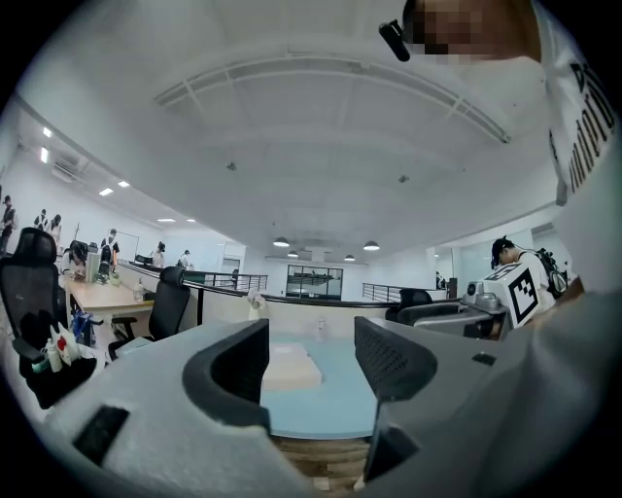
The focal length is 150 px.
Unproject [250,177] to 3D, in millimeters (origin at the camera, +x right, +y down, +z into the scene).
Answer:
(-1474, -1700, 3308)

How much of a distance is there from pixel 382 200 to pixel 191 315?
4595mm

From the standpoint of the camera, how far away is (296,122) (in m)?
1.983

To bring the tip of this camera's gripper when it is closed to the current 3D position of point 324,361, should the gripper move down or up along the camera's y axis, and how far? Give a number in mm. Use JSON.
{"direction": "down", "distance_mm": 590}

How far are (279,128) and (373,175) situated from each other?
221.4 centimetres

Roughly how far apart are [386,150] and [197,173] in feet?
12.274

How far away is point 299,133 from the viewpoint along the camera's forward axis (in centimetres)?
220.3

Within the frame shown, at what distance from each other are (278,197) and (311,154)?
181.8cm

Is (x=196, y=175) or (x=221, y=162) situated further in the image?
(x=221, y=162)

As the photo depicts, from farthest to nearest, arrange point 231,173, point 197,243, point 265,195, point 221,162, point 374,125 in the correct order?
point 197,243, point 265,195, point 231,173, point 221,162, point 374,125

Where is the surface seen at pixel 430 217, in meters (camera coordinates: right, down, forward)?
(3.109, -0.729, 3.112)

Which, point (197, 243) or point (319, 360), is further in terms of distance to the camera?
point (197, 243)

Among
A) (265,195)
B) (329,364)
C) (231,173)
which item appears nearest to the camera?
(329,364)

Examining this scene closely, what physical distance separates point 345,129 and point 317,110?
1.893 feet

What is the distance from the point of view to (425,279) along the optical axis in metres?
3.640

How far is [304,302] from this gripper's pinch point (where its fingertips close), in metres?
1.061

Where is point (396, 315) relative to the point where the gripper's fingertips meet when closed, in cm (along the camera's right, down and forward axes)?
(61.5, 45.2, 79.5)

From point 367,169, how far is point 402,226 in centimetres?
245.6

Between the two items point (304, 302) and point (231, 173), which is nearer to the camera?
point (304, 302)

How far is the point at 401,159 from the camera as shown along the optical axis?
2.395 m

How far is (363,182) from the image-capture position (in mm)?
3257

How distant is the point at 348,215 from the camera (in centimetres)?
473.6

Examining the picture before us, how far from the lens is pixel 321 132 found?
2.163 metres

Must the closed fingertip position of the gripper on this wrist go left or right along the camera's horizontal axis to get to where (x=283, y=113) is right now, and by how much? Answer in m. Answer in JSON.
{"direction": "left", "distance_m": 0.421}

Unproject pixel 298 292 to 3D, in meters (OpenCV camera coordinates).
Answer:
(-0.555, 2.444, 7.424)

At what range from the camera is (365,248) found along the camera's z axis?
4546 mm

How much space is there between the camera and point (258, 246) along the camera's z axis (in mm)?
6183
